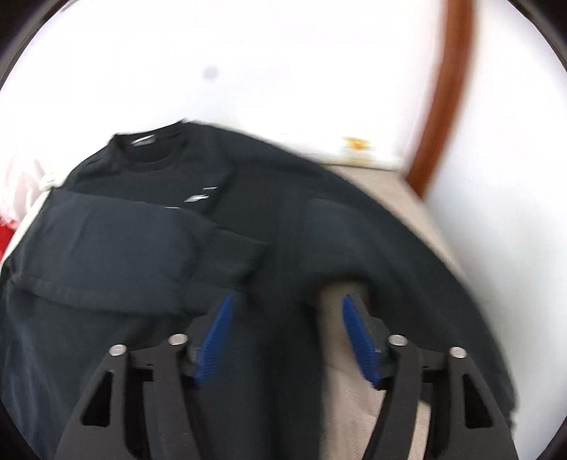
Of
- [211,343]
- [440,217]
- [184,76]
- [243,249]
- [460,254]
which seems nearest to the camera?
[211,343]

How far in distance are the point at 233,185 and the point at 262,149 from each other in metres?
0.08

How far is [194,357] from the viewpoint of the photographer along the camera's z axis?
0.06 metres

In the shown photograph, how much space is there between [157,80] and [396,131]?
47.2 centimetres

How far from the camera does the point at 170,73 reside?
0.844ft

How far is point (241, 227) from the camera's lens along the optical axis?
0.21 meters

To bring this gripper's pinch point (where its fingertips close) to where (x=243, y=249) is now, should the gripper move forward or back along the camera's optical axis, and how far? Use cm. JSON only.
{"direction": "forward", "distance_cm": 6.3}

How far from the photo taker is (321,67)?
28.7 cm

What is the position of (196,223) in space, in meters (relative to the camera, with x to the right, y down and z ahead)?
(-0.093, -0.016, 0.214)

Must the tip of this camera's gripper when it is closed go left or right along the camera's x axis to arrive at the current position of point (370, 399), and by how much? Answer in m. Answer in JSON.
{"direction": "right", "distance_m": 0.060}

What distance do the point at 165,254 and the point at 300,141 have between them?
0.894ft

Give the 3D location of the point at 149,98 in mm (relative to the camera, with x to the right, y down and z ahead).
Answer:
(-249, -252, 278)

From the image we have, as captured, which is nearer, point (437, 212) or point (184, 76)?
point (184, 76)

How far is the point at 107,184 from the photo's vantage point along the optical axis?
0.25 meters

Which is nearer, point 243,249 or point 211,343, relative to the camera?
point 211,343

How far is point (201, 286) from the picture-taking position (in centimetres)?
16.0

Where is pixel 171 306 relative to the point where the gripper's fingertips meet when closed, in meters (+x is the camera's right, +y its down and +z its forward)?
(-0.089, 0.015, 0.016)

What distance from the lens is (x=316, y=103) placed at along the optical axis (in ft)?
1.11

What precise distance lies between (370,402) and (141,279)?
0.21 m

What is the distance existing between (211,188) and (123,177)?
6.57 inches

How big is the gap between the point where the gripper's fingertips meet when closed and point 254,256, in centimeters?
6.8

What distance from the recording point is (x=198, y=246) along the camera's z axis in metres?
0.19

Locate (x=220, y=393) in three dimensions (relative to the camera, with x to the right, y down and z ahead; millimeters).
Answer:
(-38, 88, 97)

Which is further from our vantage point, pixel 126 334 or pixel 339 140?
pixel 339 140

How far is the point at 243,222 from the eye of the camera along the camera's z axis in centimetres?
21.8

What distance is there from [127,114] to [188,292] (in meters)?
0.38

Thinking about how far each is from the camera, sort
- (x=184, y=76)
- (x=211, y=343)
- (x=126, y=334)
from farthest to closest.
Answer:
1. (x=184, y=76)
2. (x=126, y=334)
3. (x=211, y=343)
